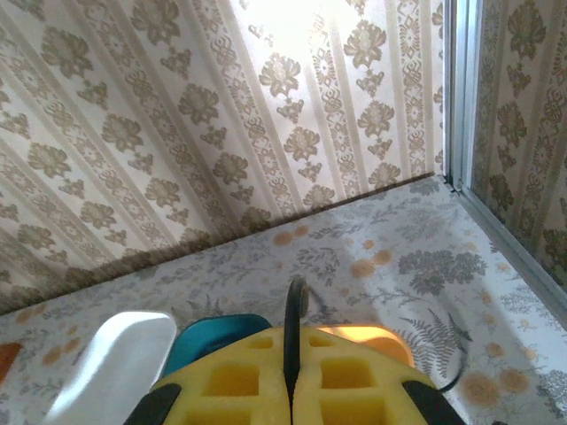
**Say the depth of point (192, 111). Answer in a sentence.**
The z-distance from the camera to point (192, 111) is 57.1 centimeters.

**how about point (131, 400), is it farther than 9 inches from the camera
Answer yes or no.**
Yes.

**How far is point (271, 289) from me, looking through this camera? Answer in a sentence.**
The distance from the camera to point (271, 289) is 62.0 centimeters.

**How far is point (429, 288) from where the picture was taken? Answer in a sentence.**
Along the camera's viewing axis, point (429, 288) is 53.2 centimeters out.

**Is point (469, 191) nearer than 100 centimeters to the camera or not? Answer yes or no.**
Yes.

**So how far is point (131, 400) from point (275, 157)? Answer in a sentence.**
Taking depth into account, point (131, 400) and point (275, 157) are 47.2 centimeters apart.

